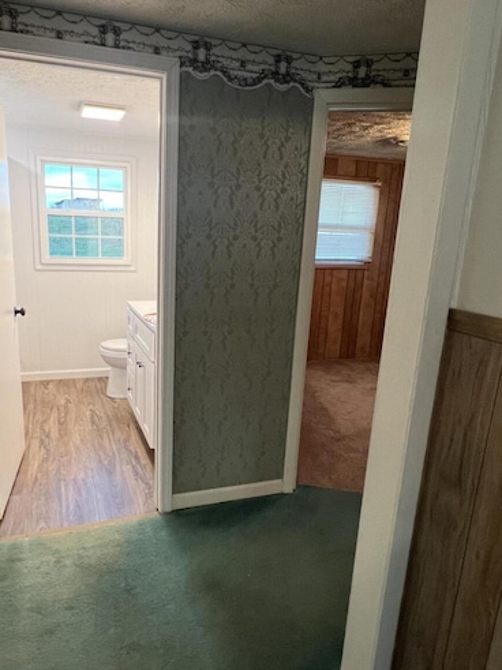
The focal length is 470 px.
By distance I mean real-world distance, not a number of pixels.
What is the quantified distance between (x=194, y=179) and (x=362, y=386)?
3109 millimetres

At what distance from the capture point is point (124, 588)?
1.81m

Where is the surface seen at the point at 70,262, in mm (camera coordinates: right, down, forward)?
(-1612, -630, 4032)

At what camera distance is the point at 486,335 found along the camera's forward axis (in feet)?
3.60

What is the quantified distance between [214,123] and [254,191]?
340 mm

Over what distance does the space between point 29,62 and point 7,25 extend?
13cm

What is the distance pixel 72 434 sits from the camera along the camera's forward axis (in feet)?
10.3

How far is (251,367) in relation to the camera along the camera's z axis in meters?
2.40

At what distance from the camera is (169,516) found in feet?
7.58

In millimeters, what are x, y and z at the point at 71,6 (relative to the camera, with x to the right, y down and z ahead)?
(-675, -1218, 1730)

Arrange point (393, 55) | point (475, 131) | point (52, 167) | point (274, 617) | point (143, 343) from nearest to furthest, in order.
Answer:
point (475, 131) < point (274, 617) < point (393, 55) < point (143, 343) < point (52, 167)

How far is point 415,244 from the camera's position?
3.89 ft

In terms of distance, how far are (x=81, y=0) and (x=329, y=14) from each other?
35.5 inches

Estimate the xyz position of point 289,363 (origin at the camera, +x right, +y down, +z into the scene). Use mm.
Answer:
(188, 157, 2493)

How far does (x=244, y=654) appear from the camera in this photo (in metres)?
1.59

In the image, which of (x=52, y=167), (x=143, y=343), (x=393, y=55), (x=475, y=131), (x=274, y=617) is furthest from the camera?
(x=52, y=167)

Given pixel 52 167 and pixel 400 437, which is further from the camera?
pixel 52 167

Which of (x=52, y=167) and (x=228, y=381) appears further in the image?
(x=52, y=167)

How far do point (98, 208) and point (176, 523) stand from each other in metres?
2.93

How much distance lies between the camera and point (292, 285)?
2.40 meters

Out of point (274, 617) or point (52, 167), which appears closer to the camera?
point (274, 617)

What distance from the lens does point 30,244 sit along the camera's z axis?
3853 millimetres

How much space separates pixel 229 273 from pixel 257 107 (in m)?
0.74
